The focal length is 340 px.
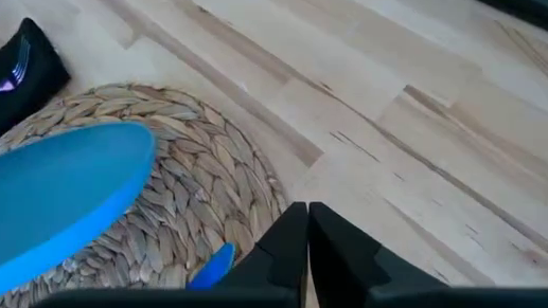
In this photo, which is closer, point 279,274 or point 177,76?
point 279,274

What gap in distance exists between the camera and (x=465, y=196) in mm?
243

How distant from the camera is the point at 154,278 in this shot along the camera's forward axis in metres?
0.27

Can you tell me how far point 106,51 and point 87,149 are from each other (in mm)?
171

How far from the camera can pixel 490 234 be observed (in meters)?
0.23

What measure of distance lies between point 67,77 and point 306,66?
0.874 feet

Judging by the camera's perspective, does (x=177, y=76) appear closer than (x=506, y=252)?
No

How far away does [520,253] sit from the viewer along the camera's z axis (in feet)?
0.73

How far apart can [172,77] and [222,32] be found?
0.224ft

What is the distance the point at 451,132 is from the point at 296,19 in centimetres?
17.6

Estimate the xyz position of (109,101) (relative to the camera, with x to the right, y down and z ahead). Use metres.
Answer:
(-0.165, -0.053, 0.348)

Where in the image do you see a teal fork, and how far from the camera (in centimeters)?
(6, 85), 38.9 centimeters

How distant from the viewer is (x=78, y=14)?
418 millimetres

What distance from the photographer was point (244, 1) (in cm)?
35.9

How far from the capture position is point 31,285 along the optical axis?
0.960 ft

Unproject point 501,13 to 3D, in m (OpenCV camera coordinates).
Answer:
(0.189, -0.117, 0.283)

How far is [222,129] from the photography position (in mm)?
303

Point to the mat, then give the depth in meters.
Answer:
(207, 173), 0.289 meters

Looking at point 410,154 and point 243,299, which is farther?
point 410,154
